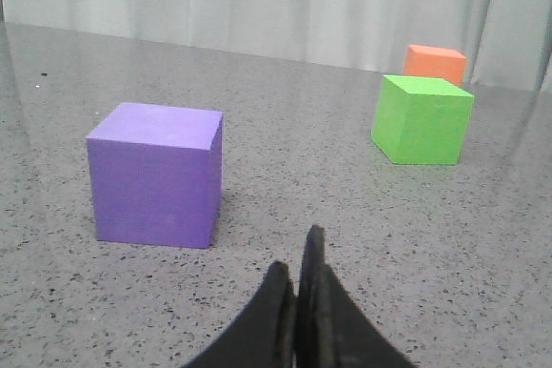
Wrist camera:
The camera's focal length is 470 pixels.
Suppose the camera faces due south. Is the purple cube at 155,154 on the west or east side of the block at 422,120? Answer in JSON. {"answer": "east"}
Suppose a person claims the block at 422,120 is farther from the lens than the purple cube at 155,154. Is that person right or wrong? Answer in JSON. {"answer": "right"}
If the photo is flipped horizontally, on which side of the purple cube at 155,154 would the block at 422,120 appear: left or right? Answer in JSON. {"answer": "left"}
